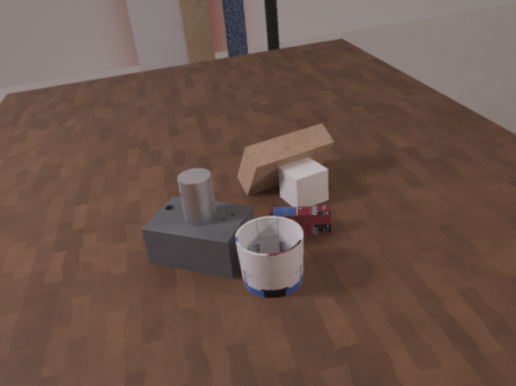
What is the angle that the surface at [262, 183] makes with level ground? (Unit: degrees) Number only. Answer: 58
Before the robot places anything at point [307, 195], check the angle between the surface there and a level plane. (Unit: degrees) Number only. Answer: 90
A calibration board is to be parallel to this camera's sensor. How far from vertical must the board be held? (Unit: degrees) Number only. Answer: 30
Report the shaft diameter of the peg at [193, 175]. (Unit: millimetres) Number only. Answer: 47
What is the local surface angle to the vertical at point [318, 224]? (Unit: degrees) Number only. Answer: 0
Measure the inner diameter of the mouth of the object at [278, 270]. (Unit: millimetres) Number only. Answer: 82
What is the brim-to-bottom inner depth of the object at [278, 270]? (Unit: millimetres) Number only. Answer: 70
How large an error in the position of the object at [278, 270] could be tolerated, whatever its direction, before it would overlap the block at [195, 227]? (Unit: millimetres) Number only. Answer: 8
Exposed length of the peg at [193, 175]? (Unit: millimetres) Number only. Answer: 68
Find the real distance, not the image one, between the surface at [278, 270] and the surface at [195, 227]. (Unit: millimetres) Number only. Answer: 141
